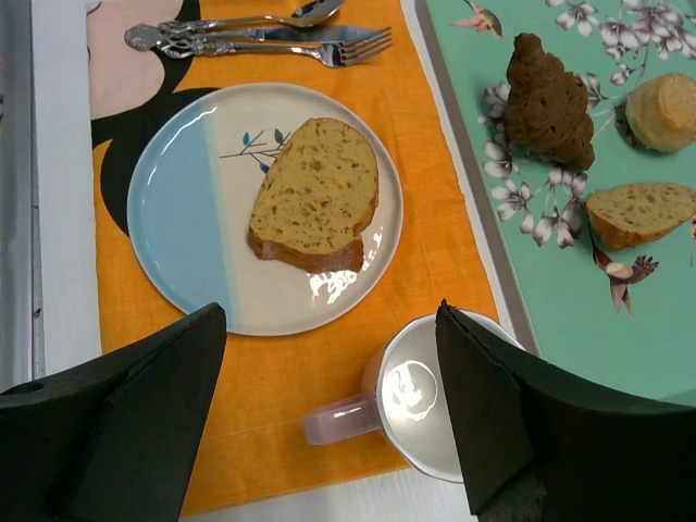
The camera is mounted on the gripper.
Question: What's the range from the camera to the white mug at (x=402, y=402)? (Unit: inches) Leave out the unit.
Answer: 12.0

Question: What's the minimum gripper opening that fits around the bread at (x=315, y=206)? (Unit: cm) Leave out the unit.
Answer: 8.5

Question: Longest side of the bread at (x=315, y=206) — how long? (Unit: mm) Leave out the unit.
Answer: 121

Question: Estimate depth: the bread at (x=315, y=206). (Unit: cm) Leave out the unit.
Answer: 31.5

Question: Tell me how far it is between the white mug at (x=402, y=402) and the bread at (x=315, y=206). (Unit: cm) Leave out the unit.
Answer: 15.6

